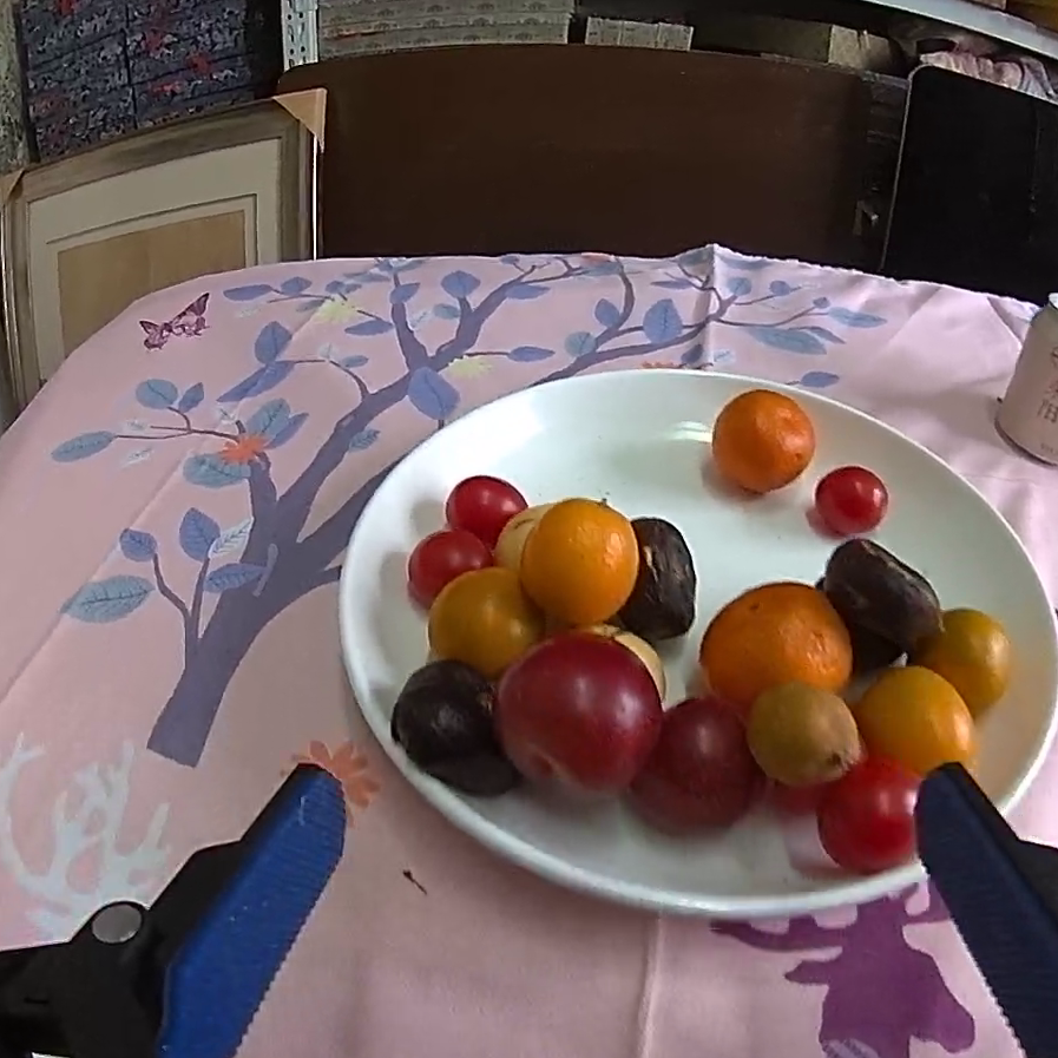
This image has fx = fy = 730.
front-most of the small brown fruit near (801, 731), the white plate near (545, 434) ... small brown fruit
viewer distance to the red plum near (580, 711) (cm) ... 16
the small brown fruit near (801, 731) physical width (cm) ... 3
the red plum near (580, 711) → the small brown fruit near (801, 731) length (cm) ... 5
